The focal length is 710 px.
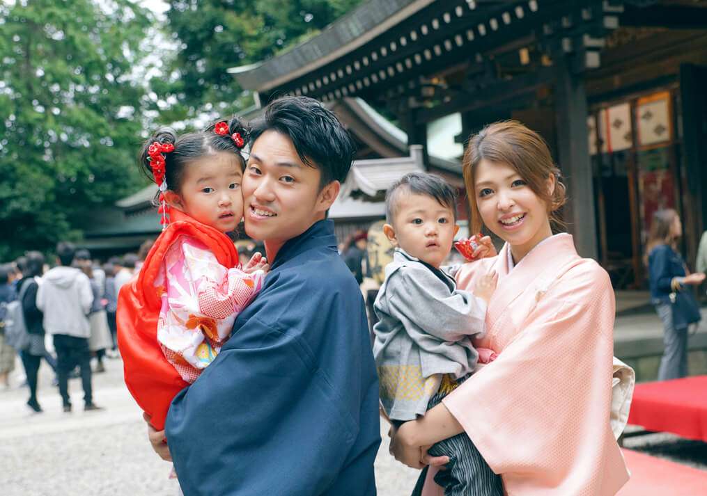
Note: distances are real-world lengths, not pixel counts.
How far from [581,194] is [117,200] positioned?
1954cm

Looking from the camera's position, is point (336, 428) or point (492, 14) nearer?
point (336, 428)

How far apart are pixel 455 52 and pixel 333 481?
268 inches

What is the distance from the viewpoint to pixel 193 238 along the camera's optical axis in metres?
1.91

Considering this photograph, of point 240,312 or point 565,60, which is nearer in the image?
point 240,312

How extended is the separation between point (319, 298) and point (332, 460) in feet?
1.16

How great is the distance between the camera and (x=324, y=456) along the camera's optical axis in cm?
153

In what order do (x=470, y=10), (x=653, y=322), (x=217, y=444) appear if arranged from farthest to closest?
(x=653, y=322), (x=470, y=10), (x=217, y=444)

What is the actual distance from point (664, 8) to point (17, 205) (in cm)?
1746

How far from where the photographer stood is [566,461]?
1.71 m

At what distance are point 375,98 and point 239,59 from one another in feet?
44.2

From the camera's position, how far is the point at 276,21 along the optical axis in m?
20.9

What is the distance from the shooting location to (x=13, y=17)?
19641 millimetres

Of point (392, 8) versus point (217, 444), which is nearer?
point (217, 444)

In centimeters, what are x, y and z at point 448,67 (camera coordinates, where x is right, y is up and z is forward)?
(113, 213, 841)

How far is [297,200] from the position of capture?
1.75 meters

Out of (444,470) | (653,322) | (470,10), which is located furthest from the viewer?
(653,322)

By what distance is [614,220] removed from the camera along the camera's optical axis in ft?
36.5

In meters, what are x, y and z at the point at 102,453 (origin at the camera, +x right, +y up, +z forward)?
(-1.99, -1.63, 5.65)

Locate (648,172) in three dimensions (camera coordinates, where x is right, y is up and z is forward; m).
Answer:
(4.29, 1.09, 10.38)

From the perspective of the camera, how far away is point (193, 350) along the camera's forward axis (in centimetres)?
172

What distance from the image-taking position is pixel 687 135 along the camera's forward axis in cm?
812

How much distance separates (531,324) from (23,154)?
21.0 meters
